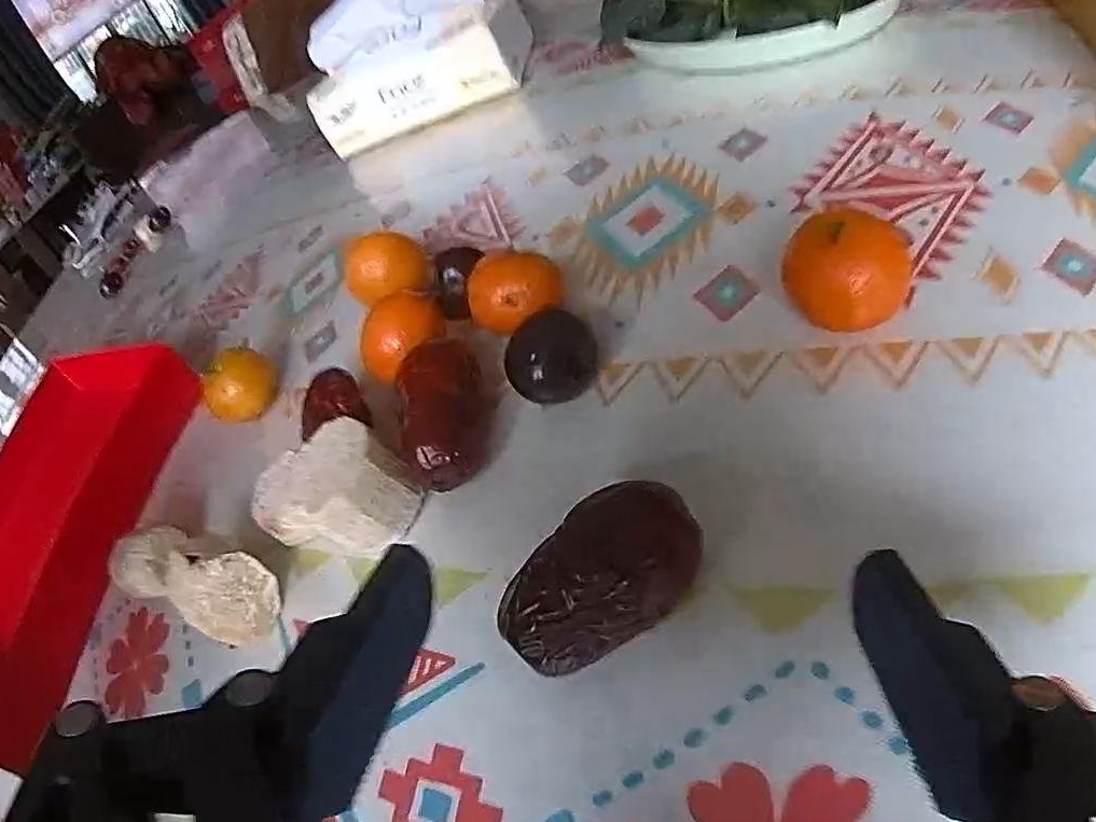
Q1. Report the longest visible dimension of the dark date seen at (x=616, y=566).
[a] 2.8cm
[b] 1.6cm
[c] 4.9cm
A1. c

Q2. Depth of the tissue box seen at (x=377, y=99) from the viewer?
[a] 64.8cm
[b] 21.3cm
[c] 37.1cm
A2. c

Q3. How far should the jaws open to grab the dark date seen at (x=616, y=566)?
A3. 2.9cm

